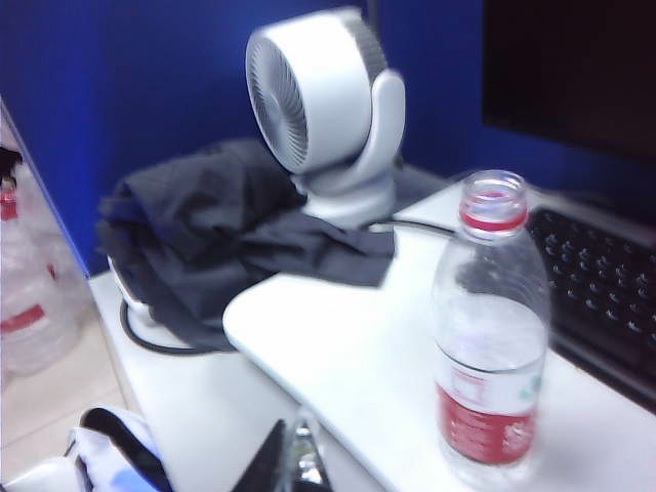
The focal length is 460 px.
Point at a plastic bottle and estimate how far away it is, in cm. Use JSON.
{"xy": [490, 292], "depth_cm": 23.6}
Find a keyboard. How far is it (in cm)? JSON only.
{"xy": [602, 274], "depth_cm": 44.6}
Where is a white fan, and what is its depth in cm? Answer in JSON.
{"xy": [326, 96], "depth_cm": 58.4}
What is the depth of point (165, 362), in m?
0.53
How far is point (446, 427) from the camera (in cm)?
31.3
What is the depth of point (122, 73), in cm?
63.4
